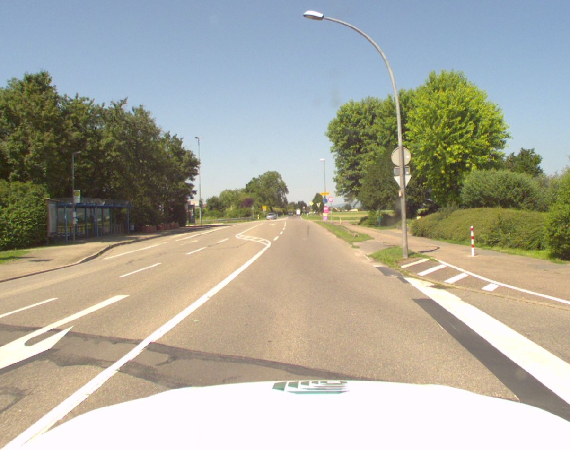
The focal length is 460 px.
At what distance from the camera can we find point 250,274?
1138 centimetres

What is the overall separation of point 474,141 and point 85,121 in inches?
1144

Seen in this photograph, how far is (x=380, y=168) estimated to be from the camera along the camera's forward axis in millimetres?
40325

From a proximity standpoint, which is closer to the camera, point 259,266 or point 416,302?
point 416,302

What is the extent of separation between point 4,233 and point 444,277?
22.4m

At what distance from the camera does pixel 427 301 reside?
7564mm

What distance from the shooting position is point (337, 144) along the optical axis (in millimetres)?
52359

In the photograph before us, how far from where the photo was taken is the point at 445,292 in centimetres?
854

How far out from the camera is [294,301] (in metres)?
7.79

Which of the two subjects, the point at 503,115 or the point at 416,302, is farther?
the point at 503,115

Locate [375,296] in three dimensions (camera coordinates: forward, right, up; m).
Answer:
(8.16, 1.64, -1.26)

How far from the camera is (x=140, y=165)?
1473 inches

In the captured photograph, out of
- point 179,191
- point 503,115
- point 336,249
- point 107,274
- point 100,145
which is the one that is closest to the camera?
point 107,274

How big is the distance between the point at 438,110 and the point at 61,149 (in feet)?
89.4

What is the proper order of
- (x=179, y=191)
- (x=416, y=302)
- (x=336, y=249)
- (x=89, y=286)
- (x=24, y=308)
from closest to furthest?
(x=416, y=302)
(x=24, y=308)
(x=89, y=286)
(x=336, y=249)
(x=179, y=191)

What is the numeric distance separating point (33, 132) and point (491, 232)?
24.0 m

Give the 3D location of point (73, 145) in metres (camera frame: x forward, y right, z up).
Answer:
(28.37, -12.80, 4.81)

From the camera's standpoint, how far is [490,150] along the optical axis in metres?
34.8

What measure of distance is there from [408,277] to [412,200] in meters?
32.7

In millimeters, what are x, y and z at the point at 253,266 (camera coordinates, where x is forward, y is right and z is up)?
(12888, -839, -1140)

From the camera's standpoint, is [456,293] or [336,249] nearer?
[456,293]

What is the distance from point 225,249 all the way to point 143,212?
27.8m

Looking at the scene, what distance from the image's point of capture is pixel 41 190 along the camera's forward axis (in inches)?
1009
